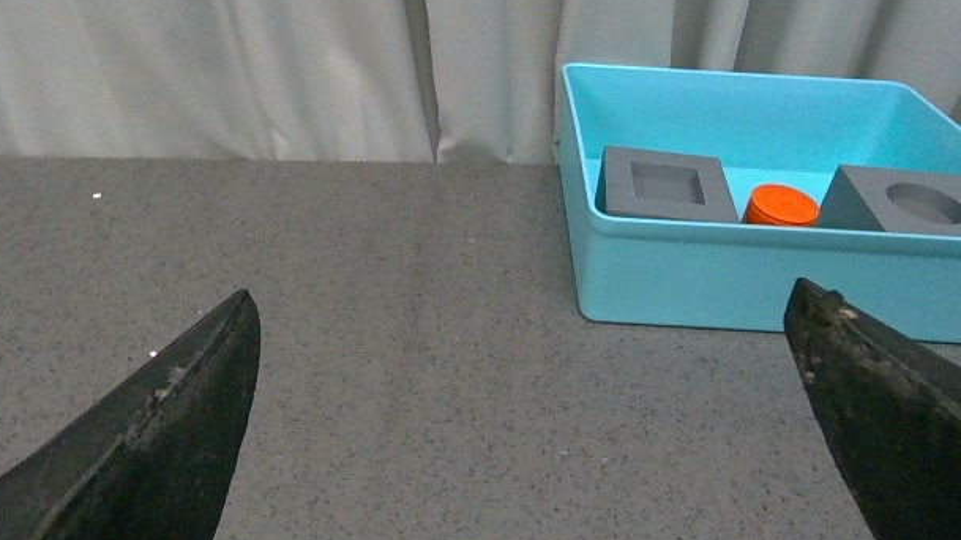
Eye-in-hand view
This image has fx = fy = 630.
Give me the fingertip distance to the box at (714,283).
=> Approx. 0.364 m.
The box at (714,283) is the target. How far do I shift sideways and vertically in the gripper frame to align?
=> Right 0.165 m; down 0.199 m.
